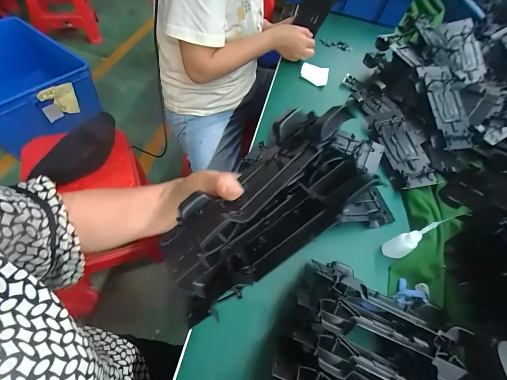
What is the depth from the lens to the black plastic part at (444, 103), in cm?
54.9
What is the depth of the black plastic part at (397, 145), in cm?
52.3
